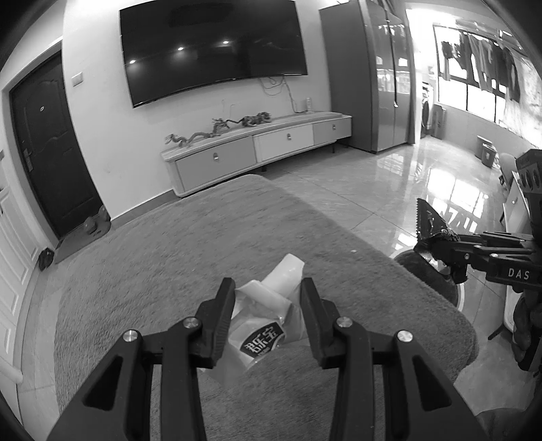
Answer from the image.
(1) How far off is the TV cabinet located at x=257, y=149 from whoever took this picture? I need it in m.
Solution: approximately 1.49 metres
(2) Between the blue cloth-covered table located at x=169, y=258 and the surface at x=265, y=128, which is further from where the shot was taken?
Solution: the surface at x=265, y=128
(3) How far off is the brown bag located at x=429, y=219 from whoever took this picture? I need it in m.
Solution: approximately 0.15 metres
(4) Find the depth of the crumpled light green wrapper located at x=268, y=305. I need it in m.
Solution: approximately 0.11 metres
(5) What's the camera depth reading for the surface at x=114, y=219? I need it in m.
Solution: approximately 1.35 metres
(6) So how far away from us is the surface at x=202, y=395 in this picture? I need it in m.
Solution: approximately 0.16 metres
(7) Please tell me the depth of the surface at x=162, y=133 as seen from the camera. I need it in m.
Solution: approximately 1.28 metres
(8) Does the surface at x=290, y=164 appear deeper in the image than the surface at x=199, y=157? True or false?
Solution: true
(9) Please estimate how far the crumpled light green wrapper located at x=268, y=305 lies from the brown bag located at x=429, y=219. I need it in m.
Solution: approximately 0.16 metres
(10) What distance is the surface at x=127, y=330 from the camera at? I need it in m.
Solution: approximately 0.22 metres
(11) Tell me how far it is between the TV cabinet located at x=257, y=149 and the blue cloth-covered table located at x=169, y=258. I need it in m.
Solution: approximately 1.33 metres
